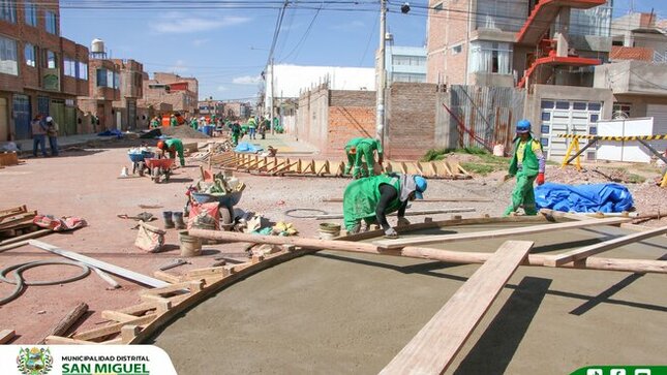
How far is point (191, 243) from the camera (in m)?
6.53
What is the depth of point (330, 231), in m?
5.92
